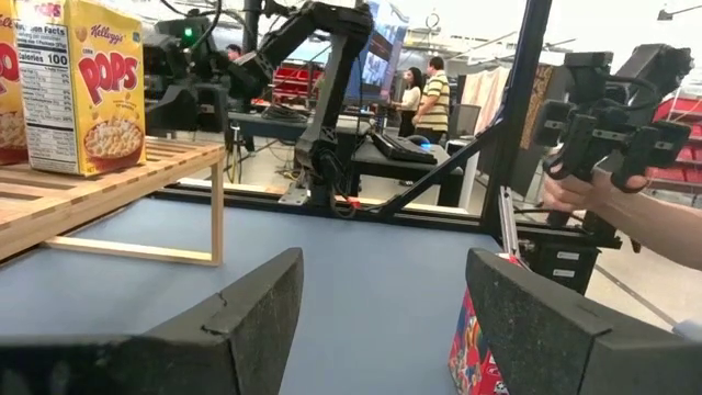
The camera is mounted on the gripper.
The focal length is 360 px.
range to pixel (158, 75) ... 466mm
pixel (415, 173) depth (from camera) ... 1101mm
viewer distance to pixel (586, 138) ... 395mm
camera depth of pixel (595, 131) ... 393mm
pixel (341, 240) distance to camera ... 628mm
measured depth of pixel (417, 328) ... 410mm
